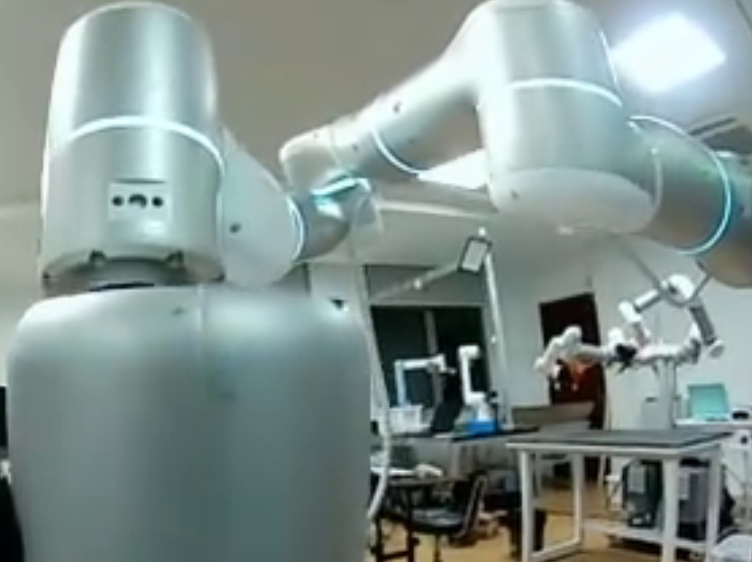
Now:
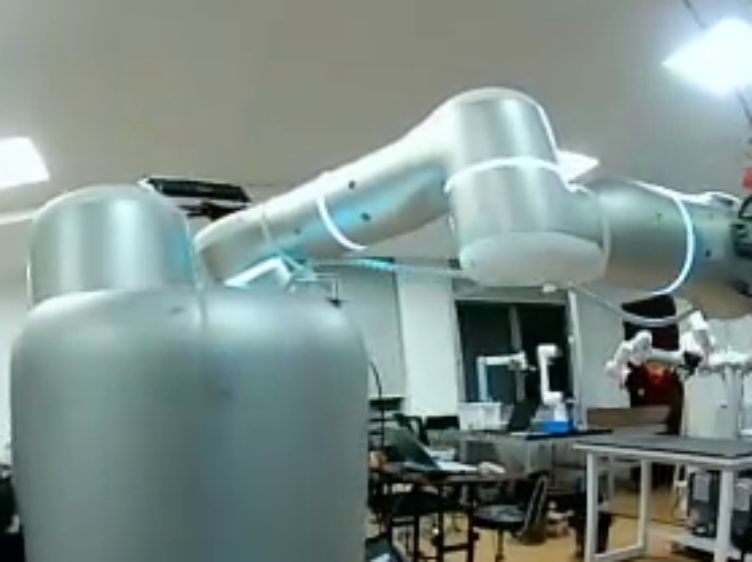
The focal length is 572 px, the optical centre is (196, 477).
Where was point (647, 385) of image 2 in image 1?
[576, 381]
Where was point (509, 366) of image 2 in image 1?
[427, 369]
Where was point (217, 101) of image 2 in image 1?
hidden
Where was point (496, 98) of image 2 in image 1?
[543, 5]
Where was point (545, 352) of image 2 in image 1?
[466, 353]
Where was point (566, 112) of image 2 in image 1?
hidden
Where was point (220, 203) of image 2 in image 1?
hidden
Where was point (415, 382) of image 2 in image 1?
hidden
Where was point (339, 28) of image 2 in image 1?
[269, 19]
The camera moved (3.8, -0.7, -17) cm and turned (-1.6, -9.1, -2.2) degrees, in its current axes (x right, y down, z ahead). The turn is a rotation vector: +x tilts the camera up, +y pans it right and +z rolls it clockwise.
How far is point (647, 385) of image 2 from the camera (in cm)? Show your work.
Match in image 1: (576, 381)
Lens distortion: too large to triangulate
Estimated depth ≈ 429.2 cm
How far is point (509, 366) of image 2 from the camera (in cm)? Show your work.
Match in image 1: (427, 369)
Lens distortion: too large to triangulate
Estimated depth ≈ 464.8 cm
